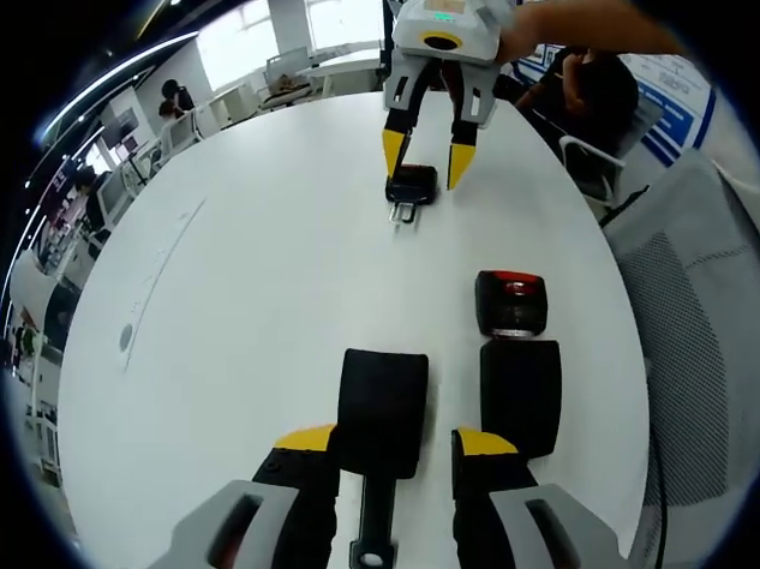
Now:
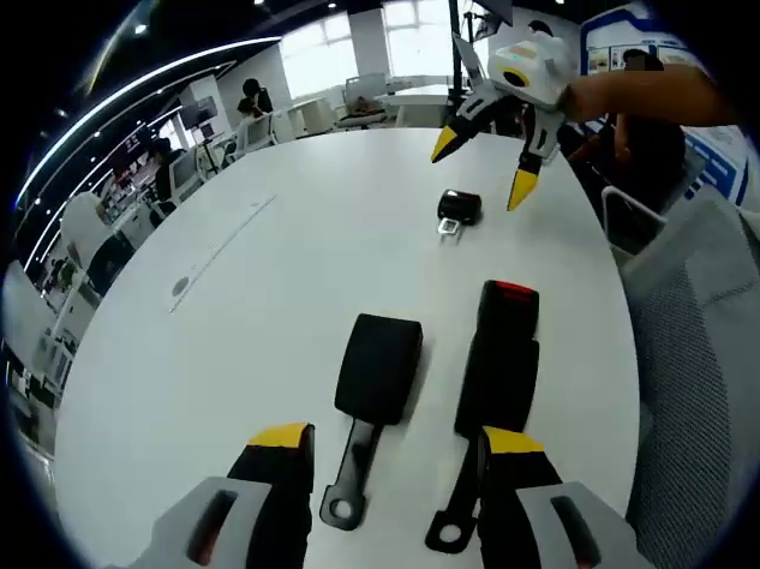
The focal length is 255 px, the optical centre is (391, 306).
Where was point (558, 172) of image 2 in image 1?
[514, 126]
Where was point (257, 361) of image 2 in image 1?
[231, 421]
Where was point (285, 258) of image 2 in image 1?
[226, 281]
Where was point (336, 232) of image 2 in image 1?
[278, 235]
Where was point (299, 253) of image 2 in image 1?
[241, 271]
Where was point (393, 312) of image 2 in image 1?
[370, 330]
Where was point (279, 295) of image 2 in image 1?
[230, 332]
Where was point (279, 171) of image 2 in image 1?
[204, 171]
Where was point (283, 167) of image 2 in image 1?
[208, 166]
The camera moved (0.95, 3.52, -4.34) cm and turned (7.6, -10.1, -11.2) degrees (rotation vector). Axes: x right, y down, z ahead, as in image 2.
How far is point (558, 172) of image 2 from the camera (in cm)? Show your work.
In image 1: (514, 126)
Lens distortion: too large to triangulate
Depth by eye ~ 37.8 cm
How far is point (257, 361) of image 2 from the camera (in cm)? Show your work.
In image 1: (231, 421)
Lens distortion: too large to triangulate
Depth by eye ~ 20.3 cm
